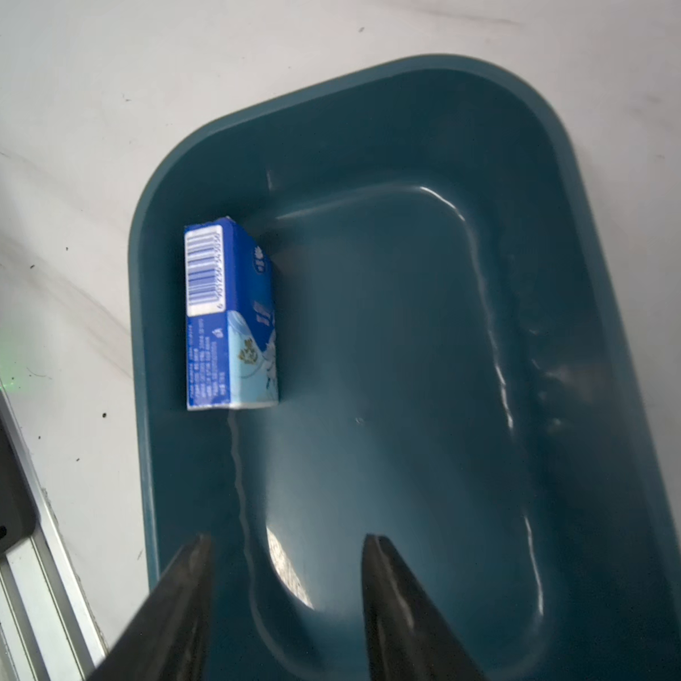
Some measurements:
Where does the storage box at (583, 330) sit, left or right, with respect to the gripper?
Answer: right
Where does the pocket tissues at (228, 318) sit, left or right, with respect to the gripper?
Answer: left
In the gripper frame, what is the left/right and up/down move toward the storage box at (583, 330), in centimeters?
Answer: 9.6 to the right, then 3.5 up
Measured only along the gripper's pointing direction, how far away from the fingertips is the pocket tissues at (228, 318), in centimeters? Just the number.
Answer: 8.1
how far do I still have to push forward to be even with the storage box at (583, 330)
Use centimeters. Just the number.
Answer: 5.2
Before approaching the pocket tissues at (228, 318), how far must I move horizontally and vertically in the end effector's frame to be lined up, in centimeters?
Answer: 2.6 to the left, then 2.6 up
